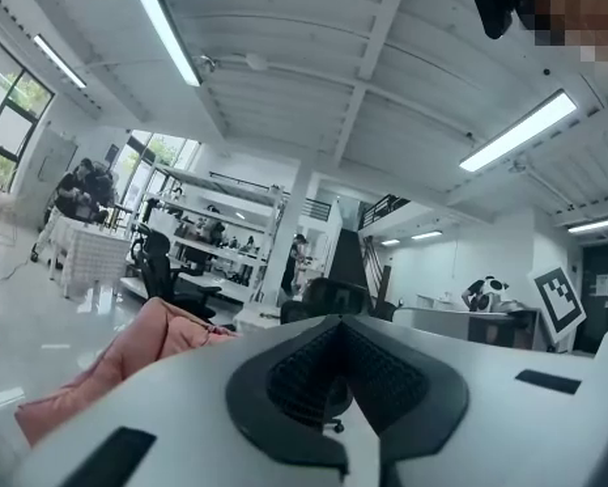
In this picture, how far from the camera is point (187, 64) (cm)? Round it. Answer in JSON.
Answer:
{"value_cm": 129}
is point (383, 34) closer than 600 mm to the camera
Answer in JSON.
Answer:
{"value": false}
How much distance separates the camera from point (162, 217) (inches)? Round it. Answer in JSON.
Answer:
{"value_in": 103}
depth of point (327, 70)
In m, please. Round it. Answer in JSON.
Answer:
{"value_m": 1.41}
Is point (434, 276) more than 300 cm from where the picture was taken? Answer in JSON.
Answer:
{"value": true}
